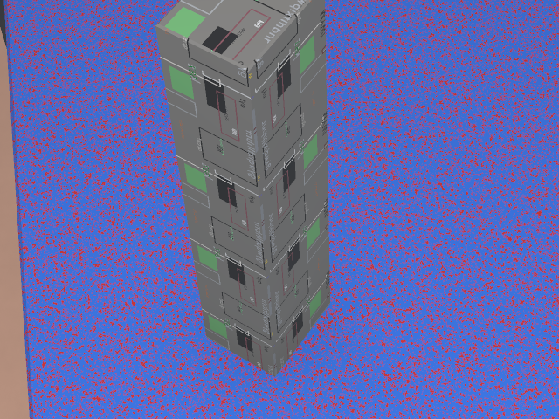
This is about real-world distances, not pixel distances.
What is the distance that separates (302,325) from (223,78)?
181 millimetres

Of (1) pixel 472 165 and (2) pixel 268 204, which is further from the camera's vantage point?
(1) pixel 472 165

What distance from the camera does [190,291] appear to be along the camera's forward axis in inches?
24.65

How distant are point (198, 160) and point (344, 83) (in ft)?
0.694

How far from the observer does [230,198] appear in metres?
0.503

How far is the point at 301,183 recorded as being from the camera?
51.9cm

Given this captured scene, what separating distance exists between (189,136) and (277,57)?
0.180 ft

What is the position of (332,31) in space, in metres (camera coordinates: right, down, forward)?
(0.027, -0.091, 0.713)

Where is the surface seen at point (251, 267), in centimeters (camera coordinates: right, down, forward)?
(-1.1, 2.2, 53.4)

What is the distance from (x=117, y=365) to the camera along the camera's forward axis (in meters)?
0.606

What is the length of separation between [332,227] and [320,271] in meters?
0.060

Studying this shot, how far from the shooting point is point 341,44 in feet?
2.322

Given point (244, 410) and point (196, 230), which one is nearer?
point (196, 230)

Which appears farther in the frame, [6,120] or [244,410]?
[6,120]

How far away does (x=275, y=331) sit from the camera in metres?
0.571

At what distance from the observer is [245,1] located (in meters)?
0.450

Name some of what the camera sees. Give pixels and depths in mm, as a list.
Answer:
- box [252, 166]: 476 mm

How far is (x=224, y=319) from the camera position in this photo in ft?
1.922
